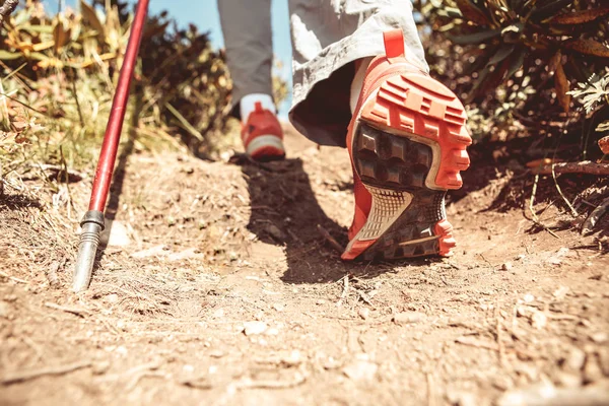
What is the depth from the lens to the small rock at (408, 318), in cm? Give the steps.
Opposite edges: (391, 319), (426, 316)
True size across the line of sight ≈ 2.6 cm
Apparent size = √((426 - 391)² + (319 - 316)²) = 35 px
Focal length ≈ 580 px
Distance = focal length × true size / apparent size = 580 × 2.6 / 35 = 43.1 cm
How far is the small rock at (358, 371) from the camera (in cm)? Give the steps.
Opposite edges: (342, 370), (377, 369)
True size across the line of sight ≈ 2.2 cm
Apparent size = √((377 - 342)² + (370 - 369)²) = 35 px
Distance = focal length × true size / apparent size = 580 × 2.2 / 35 = 36.5 cm
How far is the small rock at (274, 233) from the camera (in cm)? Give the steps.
Opposite edges: (265, 224), (284, 239)
True size across the line of sight ≈ 2.7 cm
Apparent size = √((284 - 265)² + (239 - 224)²) = 24 px
Distance = focal length × true size / apparent size = 580 × 2.7 / 24 = 65.2 cm
